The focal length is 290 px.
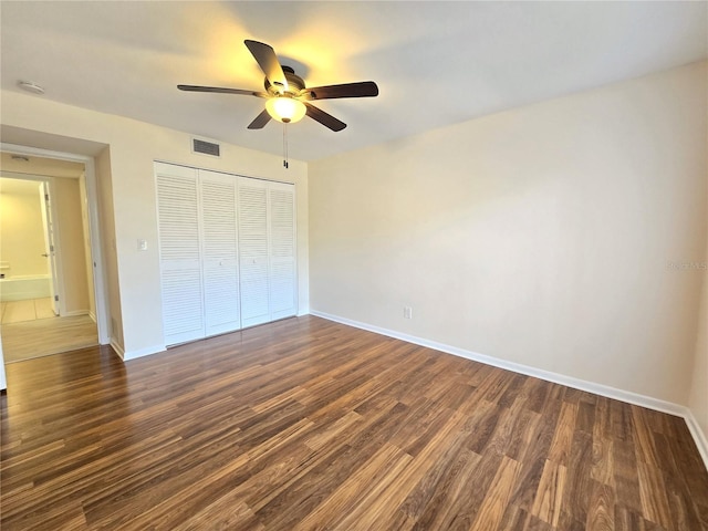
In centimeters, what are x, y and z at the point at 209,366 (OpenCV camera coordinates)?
(-143, 100, 288)

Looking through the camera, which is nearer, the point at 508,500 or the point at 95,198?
the point at 508,500

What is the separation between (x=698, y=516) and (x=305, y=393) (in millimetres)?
2270

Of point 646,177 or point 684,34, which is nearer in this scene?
point 684,34

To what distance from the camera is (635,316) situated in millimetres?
2227

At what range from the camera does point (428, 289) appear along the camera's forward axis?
338 centimetres

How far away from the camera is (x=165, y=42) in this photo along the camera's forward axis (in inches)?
68.4

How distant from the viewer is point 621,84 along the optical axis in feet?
7.12

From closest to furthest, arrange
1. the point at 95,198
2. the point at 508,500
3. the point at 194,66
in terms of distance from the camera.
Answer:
the point at 508,500
the point at 194,66
the point at 95,198

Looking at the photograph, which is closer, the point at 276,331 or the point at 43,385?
the point at 43,385

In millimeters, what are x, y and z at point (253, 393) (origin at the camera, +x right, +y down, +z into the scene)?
(-828, 1057, 2400)

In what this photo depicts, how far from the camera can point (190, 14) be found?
1.52 metres

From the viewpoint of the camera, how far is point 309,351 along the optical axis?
10.7ft

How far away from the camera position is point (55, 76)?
2092 millimetres

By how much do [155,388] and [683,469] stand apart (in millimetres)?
3629

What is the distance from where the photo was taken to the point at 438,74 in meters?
2.10

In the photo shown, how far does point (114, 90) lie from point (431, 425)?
138 inches

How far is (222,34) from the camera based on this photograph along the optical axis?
5.49 ft

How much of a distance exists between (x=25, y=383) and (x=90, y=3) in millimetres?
3004

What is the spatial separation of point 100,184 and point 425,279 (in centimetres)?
384

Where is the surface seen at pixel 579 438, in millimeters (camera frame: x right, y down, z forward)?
(1462, 1125, 1886)

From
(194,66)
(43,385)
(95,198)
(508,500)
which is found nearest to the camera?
(508,500)

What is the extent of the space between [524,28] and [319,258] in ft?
11.7
